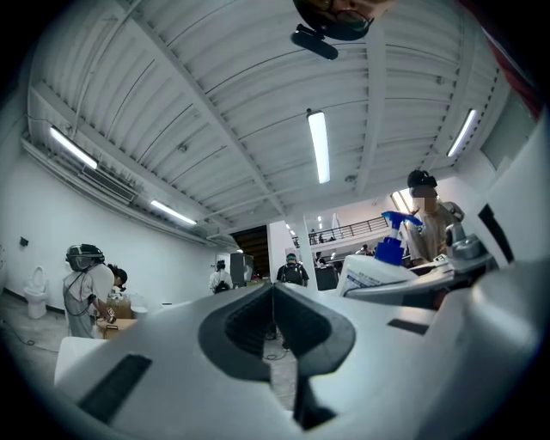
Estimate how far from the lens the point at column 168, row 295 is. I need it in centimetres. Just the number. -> 265.6
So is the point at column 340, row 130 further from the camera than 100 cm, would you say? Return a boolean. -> true
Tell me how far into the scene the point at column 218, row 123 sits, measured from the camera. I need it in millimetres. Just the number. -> 1168
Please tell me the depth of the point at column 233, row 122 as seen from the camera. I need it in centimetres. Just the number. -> 134.1
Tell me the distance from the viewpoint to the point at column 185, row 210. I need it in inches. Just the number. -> 115.0
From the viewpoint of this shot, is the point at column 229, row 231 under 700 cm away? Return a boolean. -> true
